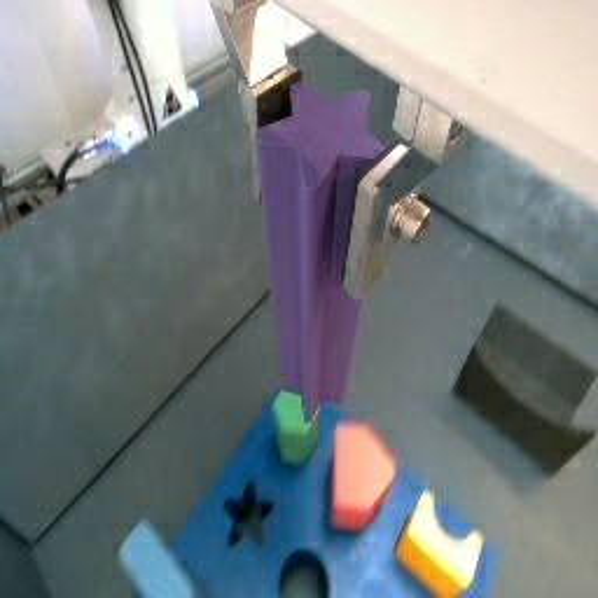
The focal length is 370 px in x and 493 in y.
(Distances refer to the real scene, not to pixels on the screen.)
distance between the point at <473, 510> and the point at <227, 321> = 33 cm
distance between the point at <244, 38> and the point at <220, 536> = 31 cm
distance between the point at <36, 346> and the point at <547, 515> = 54 cm
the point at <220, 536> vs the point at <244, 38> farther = The point at <220, 536>
